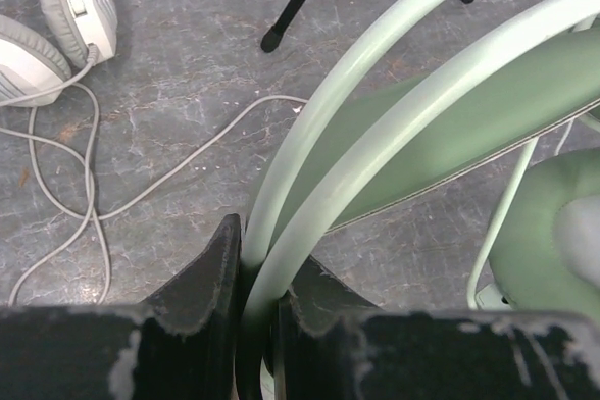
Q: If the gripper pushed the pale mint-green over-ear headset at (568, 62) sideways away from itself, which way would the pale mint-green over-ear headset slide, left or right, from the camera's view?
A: Right
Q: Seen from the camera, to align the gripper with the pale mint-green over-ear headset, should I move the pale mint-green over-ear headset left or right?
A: Left
